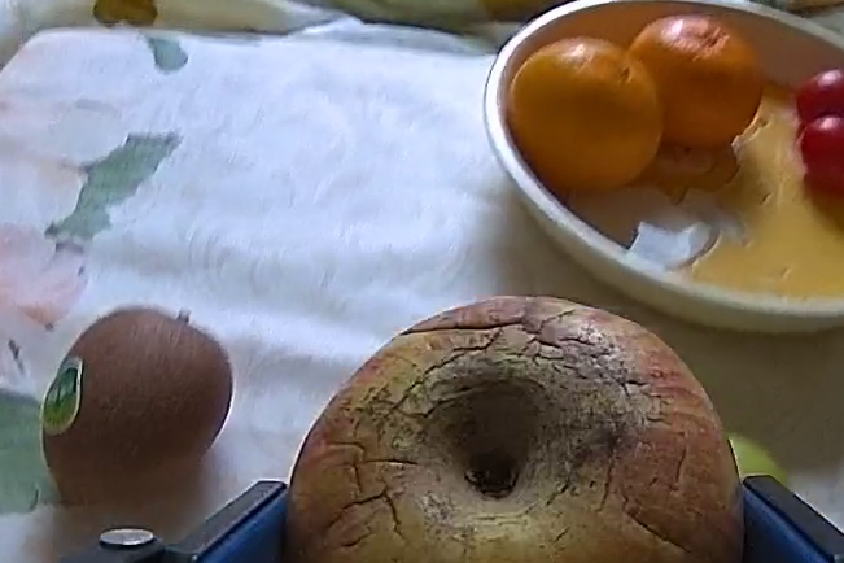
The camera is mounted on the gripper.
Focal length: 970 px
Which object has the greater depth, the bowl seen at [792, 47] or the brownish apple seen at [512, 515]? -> the bowl
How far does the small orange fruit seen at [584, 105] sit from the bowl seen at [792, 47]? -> 14.4 centimetres
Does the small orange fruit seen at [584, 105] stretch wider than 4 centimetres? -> yes
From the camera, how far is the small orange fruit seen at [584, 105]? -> 33.5 centimetres
